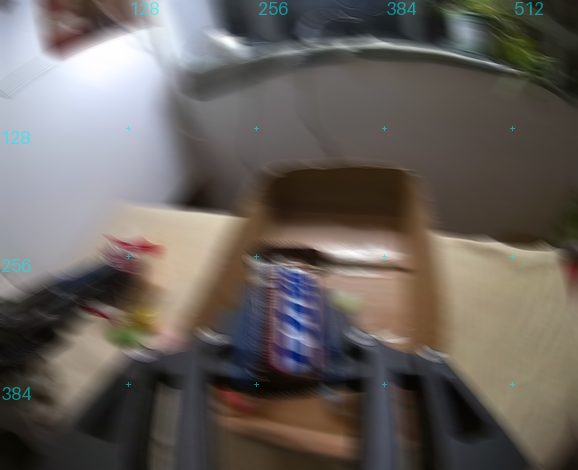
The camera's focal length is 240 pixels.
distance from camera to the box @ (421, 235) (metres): 0.190
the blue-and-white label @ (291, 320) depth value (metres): 0.095
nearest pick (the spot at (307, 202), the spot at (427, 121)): spot at (307, 202)
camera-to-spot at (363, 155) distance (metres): 0.511
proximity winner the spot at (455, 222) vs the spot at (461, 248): spot at (461, 248)
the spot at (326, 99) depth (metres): 0.440
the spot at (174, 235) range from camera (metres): 0.325
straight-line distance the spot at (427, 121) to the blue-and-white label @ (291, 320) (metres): 0.496
